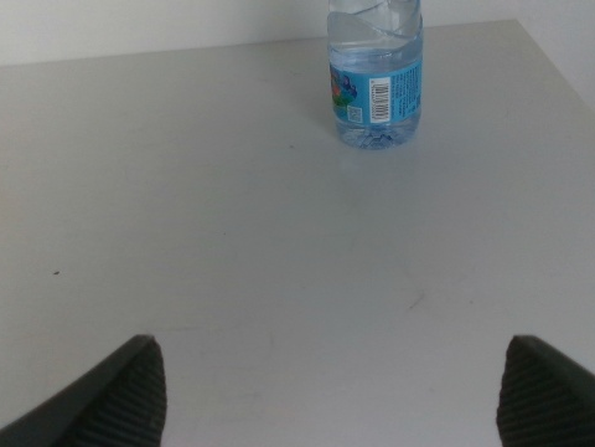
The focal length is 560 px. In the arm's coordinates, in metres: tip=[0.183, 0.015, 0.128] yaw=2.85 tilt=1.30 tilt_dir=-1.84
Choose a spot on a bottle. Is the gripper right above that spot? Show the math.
Bottle: at (374, 26)
Going straight down, the gripper lands: below the image
Offset right in the image: about 0.037 m
Offset up in the image: about 0.289 m
Image right, in the arm's axes = (cos(yaw), sin(yaw)) = (cos(2.85), sin(2.85)) = (-0.958, 0.287)
Image up, in the arm's axes = (-sin(yaw), cos(yaw)) = (-0.287, -0.958)
Move = offset right * image right + offset up * image up = 0.037 * (-0.958, 0.287) + 0.289 * (-0.287, -0.958) = (-0.118, -0.266) m
New position = tip + move = (0.183, 0.015) + (-0.118, -0.266) = (0.065, -0.251) m
Length of the move = sqrt((-0.118)^2 + (-0.266)^2) = 0.291 m
Lined up (within 0.02 m)? 0.291 >= 0.02, so no
